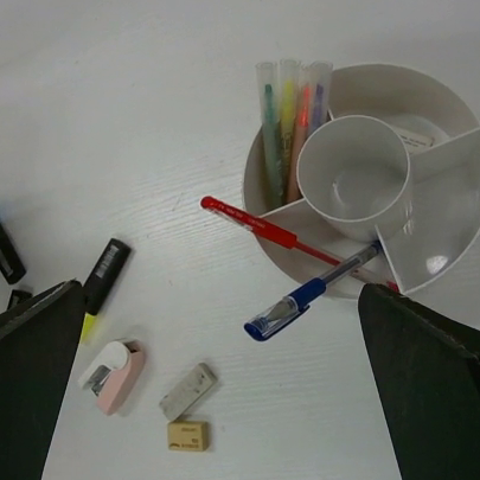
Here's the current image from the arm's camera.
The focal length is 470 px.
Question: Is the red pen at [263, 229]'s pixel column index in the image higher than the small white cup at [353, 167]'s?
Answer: no

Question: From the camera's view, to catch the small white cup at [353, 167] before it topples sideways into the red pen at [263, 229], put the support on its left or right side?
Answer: left

